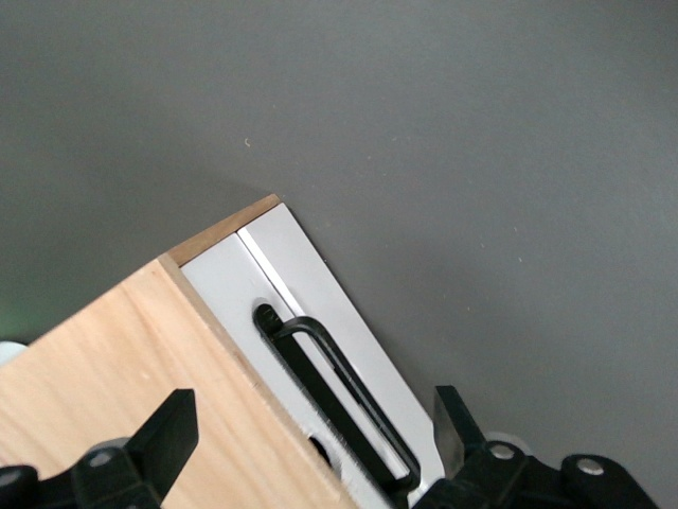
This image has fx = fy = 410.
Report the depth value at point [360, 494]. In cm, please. Around 28.5 centimetres
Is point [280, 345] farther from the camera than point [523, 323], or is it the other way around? Point [523, 323]
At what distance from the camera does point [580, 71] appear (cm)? Around 34.6 centimetres
